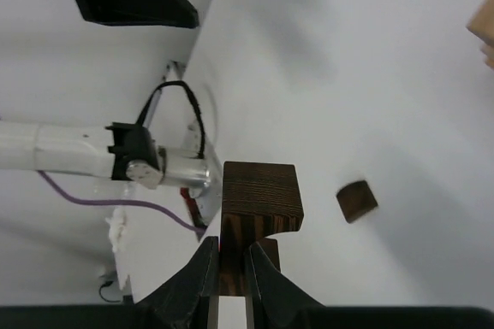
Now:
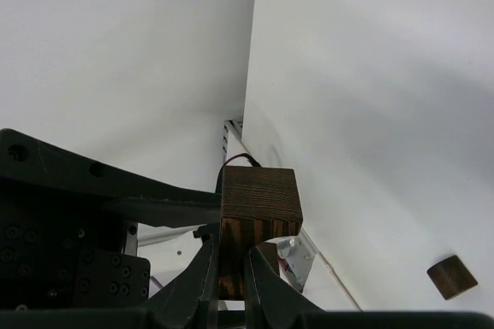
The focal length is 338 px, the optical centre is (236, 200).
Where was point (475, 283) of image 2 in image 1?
[375, 205]
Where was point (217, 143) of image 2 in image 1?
[152, 83]
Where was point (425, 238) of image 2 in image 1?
[340, 168]
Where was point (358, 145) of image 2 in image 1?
[299, 81]
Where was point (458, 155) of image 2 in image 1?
[390, 85]
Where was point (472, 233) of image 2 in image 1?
[384, 158]
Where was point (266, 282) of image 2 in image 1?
on the gripper
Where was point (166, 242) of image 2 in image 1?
[72, 137]
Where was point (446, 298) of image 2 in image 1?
[347, 219]
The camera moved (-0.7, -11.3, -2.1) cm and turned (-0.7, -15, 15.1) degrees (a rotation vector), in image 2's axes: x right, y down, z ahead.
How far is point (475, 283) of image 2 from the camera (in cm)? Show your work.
Match in image 1: (375, 205)
Lens distortion: small
Corrected for the turn = (375, 205) rotated by (0.7, 15, -15.1) degrees = (488, 146)
Shift in y = 146 - 283 = -137 px
Pixels from centre = 146 - 200 = -54 px
Depth = (focal length · move down - pixels from centre · move ahead) / shift = (338 · (-11.3) - (-54) · (-2.1)) / (-137) = (-3819.4 - 113.4) / (-137) = -3932.8 / (-137) = 28.7 cm
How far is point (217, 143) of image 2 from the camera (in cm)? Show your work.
Match in image 1: (152, 83)
Lens distortion: small
Corrected for the turn = (152, 83) rotated by (0.7, 15, -15.1) degrees = (214, 97)
Shift in y = 97 - 143 = -46 px
Pixels from centre = 97 - 200 = -103 px
Depth = (focal length · move down - pixels from centre · move ahead) / shift = (338 · (-11.3) - (-103) · (-2.1)) / (-46) = (-3819.4 - 216.3) / (-46) = -4035.7 / (-46) = 87.7 cm
